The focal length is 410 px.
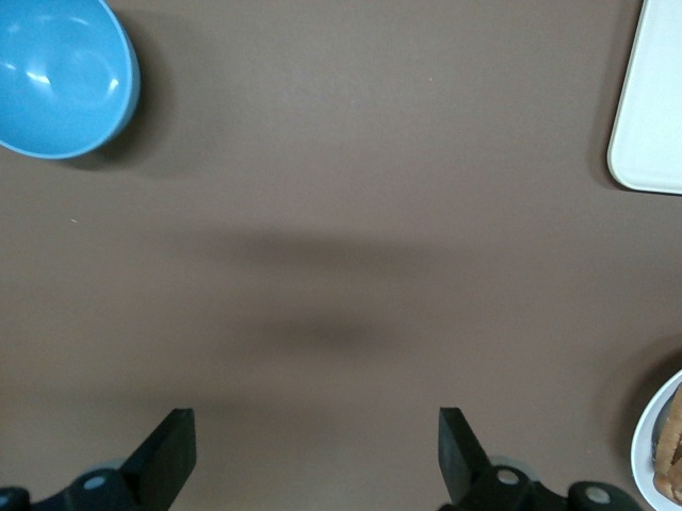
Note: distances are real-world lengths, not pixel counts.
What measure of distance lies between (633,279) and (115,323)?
19.97 inches

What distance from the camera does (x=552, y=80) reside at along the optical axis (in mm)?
357

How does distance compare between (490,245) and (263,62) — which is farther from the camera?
(490,245)

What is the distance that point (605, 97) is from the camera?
362mm

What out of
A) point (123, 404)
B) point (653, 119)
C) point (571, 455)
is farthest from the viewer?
point (571, 455)

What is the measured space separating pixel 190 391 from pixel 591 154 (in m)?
0.447

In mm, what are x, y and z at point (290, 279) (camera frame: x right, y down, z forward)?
(-51, 18, 391)

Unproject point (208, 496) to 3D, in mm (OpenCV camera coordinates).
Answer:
(-148, 257, 445)

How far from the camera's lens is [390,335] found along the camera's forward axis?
0.408m

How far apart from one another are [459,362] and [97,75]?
1.368ft

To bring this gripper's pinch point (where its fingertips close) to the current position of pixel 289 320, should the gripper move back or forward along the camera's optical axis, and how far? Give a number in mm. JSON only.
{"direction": "forward", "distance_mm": 237}

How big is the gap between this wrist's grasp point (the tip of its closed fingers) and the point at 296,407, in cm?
27.6

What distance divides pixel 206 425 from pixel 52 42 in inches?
14.53

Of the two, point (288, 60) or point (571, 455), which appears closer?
point (288, 60)

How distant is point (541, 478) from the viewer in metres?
0.453

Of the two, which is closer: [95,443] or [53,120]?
[53,120]

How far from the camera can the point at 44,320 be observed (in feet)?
1.291

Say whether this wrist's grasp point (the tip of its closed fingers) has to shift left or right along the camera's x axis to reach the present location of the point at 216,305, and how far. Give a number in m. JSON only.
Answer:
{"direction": "left", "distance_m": 0.112}

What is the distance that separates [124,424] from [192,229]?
8.67 inches

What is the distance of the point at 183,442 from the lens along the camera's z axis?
5.53 inches

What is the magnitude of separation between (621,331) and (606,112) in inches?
8.51

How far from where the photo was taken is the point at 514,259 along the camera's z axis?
394 millimetres

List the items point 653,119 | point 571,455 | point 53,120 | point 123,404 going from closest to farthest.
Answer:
point 53,120
point 653,119
point 123,404
point 571,455

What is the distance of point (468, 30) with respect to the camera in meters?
0.346

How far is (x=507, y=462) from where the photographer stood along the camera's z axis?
0.446 meters

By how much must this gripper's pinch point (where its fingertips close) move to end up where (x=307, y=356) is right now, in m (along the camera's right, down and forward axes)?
(-0.026, 0.033, 0.246)

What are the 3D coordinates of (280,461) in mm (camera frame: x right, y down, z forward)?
(-68, 215, 437)
